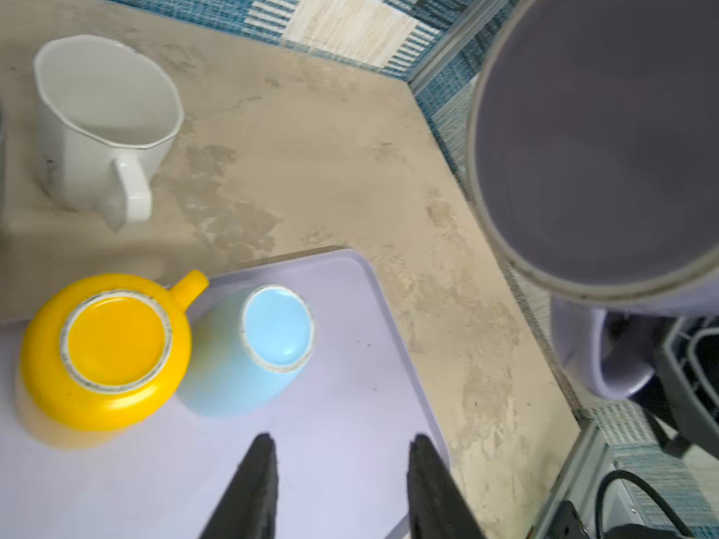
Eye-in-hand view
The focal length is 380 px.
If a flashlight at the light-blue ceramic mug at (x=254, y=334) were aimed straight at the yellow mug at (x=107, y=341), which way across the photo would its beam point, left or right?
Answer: Left
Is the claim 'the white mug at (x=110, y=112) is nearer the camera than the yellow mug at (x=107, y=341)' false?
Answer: Yes
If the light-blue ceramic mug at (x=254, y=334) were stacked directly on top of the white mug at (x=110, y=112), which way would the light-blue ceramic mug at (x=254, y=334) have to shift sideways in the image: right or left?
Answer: Left
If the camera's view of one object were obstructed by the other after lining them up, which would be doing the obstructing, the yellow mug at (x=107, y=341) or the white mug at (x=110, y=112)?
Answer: The yellow mug
